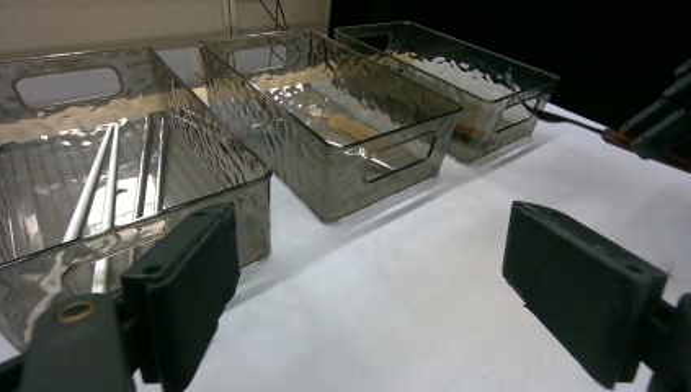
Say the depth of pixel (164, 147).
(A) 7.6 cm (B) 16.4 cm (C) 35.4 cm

C

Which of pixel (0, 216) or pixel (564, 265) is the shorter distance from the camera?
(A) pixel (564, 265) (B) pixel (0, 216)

A

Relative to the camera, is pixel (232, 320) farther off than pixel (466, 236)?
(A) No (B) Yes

A

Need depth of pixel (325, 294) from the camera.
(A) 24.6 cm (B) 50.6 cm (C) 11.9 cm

A

